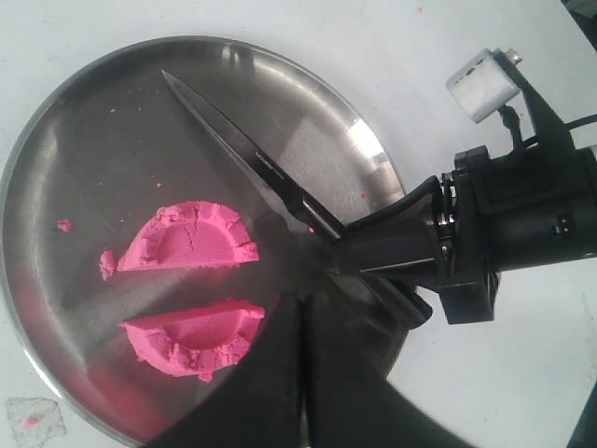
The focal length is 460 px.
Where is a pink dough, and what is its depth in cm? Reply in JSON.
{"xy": [198, 341], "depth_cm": 23.4}
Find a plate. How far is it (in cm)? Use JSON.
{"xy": [110, 151], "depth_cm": 27.2}
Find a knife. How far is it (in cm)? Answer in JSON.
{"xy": [239, 147], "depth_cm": 30.6}
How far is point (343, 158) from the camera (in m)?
0.35
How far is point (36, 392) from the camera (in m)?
0.22
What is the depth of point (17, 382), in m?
0.22
